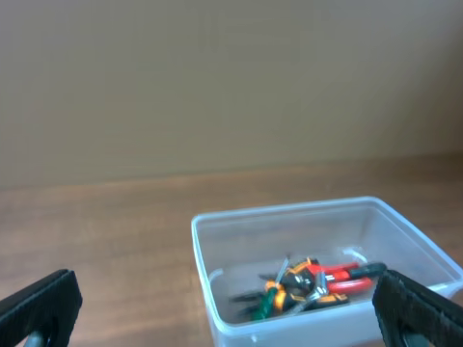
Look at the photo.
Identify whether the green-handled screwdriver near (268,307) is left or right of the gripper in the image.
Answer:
right
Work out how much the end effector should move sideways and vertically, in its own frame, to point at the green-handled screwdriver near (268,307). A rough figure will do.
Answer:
right by 5 centimetres / down by 26 centimetres
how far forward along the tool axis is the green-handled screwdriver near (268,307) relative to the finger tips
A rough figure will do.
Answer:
22 centimetres
